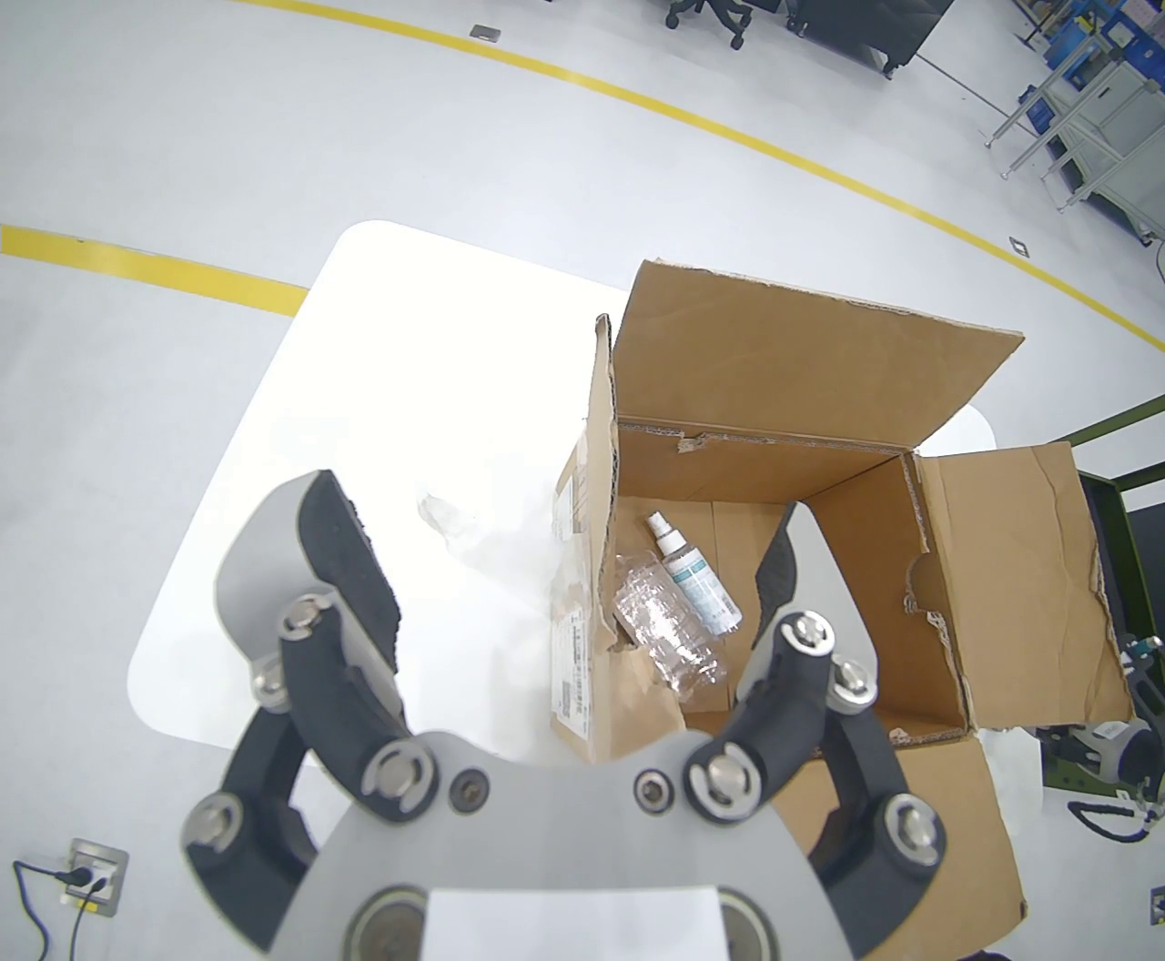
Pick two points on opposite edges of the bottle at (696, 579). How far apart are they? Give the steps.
Actual size ≈ 13.8 cm
Endpoints: (651, 514), (732, 630)
Size in pixels = √((732 - 651)² + (630 - 514)²) = 141 px
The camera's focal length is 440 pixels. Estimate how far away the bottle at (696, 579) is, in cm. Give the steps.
Distance from the camera = focal length × actual size / size in pixels = 440 × 13.8 / 141 = 43.1 cm
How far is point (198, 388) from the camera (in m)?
1.018
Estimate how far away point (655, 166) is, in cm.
166.4
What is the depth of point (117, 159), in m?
1.163
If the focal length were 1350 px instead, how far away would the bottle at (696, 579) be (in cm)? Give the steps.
Distance from the camera = focal length × actual size / size in pixels = 1350 × 13.8 / 141 = 132.1 cm
